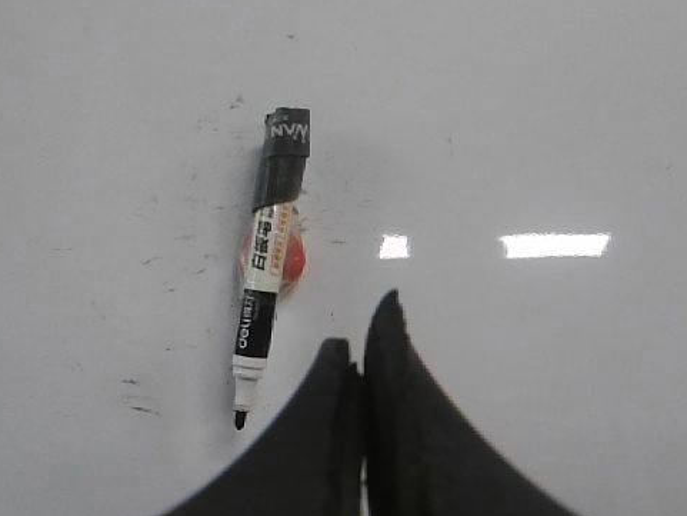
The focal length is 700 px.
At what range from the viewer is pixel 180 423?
1.063 ft

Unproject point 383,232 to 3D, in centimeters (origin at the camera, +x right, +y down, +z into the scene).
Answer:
(1.9, -1.2, 32.9)

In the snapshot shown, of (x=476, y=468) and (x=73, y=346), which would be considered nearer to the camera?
(x=476, y=468)

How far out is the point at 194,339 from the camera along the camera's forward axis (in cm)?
32.6

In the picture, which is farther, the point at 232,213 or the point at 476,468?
the point at 232,213

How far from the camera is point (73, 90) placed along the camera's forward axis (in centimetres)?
33.1

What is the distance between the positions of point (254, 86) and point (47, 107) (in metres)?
0.10

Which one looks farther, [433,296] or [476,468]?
[433,296]

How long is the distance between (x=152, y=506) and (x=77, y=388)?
0.205 feet

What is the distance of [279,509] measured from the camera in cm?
6.9

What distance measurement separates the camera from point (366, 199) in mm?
329

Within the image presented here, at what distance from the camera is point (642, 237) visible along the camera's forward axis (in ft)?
1.08

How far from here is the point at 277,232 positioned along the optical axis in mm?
301

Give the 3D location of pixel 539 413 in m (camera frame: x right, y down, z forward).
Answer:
(0.090, 0.072, 0.324)

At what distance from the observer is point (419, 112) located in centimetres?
33.2

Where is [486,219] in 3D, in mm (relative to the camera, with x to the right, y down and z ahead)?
(68, -18, 329)

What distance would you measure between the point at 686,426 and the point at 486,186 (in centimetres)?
14.3

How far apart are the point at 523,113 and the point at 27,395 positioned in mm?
262

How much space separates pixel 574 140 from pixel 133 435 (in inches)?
9.67

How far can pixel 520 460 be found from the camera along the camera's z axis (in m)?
0.32

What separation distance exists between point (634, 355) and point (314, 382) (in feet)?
0.85
